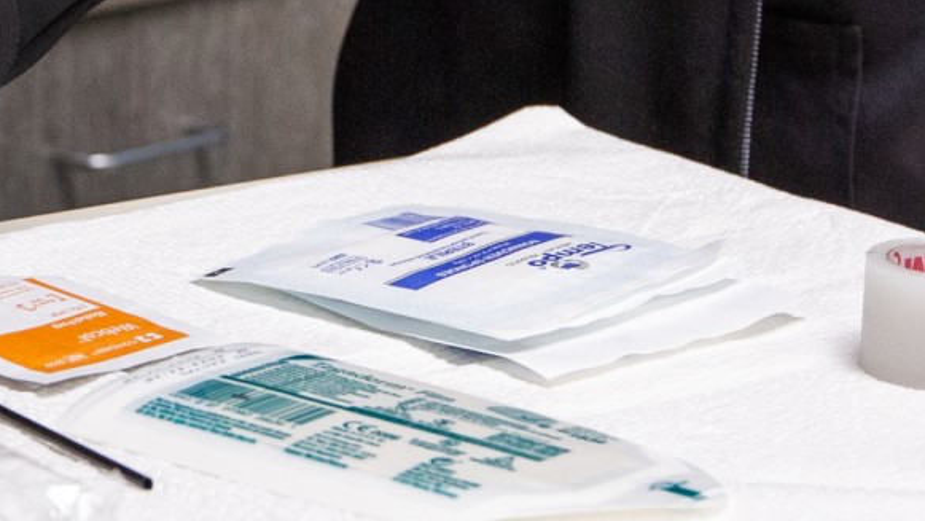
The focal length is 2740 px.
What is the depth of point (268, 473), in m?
0.70
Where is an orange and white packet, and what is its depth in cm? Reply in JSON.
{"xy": [23, 329], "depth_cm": 81.3}
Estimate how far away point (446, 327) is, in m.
0.81
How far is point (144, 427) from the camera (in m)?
0.73
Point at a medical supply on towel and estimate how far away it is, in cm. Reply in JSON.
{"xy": [381, 440], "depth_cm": 71.7}
